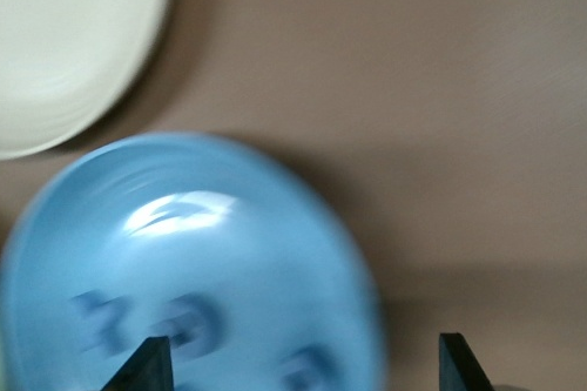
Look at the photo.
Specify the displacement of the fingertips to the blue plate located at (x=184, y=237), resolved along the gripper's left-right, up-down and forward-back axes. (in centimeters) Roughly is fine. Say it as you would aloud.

seven centimetres to the left, two centimetres up and seven centimetres forward

